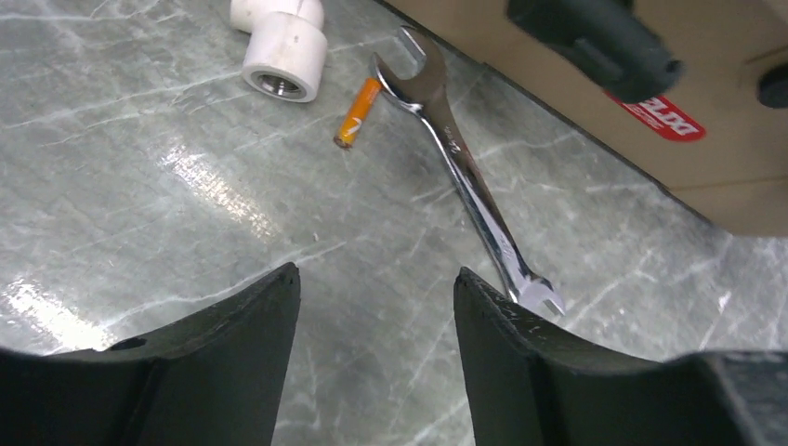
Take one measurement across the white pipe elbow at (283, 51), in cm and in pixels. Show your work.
Physical size ≈ 3.8 cm
Opposite edges: (247, 51), (326, 51)
Size in pixels = 326 − 247 = 79 px
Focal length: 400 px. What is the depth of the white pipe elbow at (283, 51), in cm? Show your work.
Distance from the camera = focal length × physical size ÷ size in pixels = 400 × 3.8 ÷ 79 = 19.2 cm
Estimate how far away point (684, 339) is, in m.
0.347
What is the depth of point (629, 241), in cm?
32.5
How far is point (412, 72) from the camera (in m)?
0.253
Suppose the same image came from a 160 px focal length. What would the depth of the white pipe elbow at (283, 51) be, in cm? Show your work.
Distance from the camera = focal length × physical size ÷ size in pixels = 160 × 3.8 ÷ 79 = 7.7 cm
